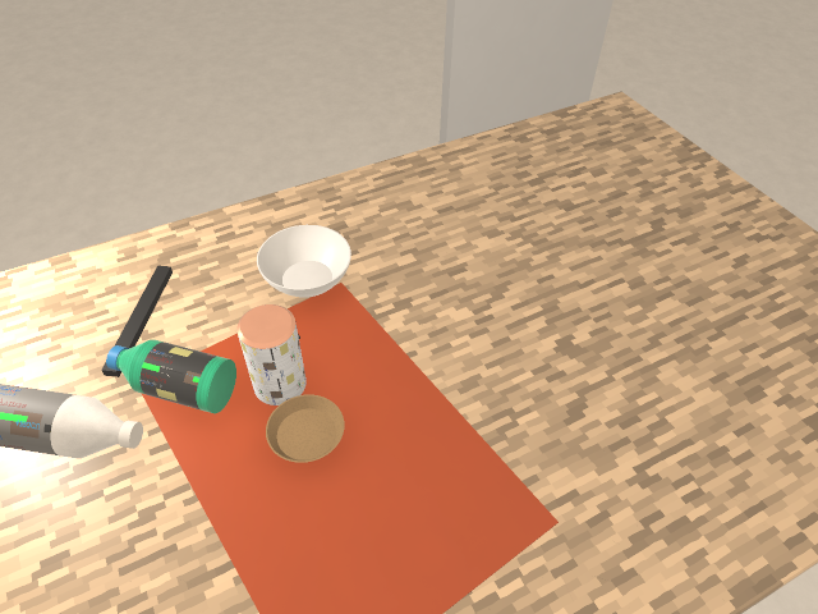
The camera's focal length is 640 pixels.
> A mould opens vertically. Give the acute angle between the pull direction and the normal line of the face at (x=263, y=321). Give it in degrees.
0
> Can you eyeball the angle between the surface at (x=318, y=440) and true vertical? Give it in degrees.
90
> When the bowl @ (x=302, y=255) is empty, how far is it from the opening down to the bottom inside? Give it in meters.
0.045
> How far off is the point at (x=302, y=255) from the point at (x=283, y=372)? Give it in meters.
0.260
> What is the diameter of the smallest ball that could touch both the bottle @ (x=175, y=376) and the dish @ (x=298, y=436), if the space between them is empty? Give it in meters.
0.066
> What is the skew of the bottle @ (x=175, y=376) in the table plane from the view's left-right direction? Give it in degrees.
17
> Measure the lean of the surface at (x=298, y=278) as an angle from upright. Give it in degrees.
90
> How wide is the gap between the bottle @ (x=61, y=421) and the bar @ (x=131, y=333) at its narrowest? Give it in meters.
0.062
